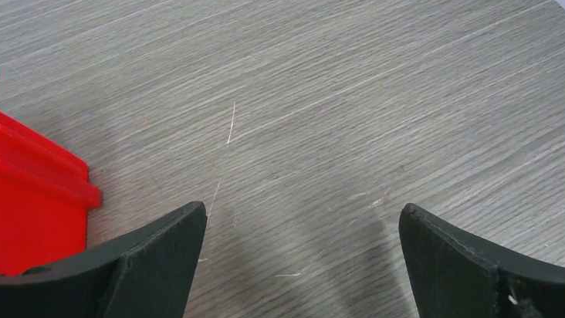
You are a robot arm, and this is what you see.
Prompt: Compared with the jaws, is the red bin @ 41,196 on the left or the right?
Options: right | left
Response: left

